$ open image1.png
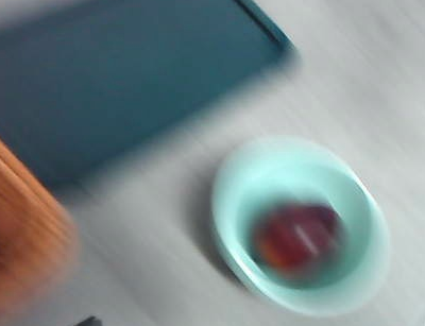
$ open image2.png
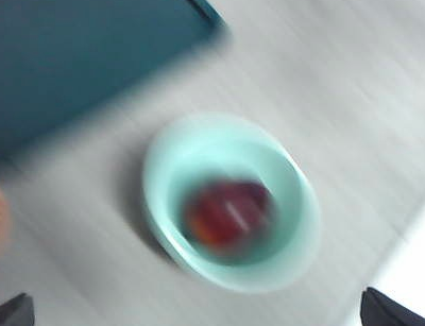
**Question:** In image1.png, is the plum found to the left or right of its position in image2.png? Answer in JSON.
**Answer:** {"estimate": "right"}

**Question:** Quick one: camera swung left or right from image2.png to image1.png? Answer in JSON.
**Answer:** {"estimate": "left"}

